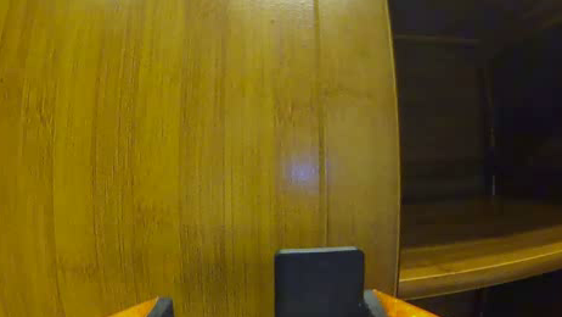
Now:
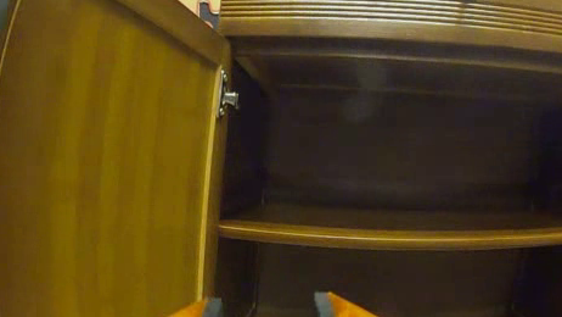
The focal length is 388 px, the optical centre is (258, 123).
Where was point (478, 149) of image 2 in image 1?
[407, 115]
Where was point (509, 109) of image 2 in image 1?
[445, 59]
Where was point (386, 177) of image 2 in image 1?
hidden
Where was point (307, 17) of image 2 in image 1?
out of view
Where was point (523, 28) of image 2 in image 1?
out of view
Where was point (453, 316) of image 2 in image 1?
out of view
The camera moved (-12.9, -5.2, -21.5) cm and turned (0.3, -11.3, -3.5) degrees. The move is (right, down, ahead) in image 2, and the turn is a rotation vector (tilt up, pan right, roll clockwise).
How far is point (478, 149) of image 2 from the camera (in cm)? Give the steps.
In image 1: (407, 115)
Lens distortion: too large to triangulate
Depth by eye ≈ 68.5 cm
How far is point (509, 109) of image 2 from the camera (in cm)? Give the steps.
In image 1: (445, 59)
Lens distortion: too large to triangulate
Depth by eye ≈ 67.1 cm
